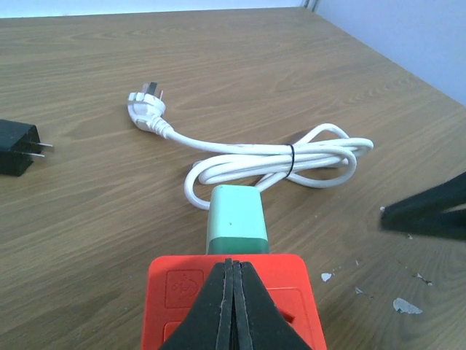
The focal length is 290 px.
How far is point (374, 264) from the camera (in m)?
0.229
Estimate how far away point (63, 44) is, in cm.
33.3
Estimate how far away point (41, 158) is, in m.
0.224
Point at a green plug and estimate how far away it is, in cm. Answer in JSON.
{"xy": [235, 219], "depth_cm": 13.7}
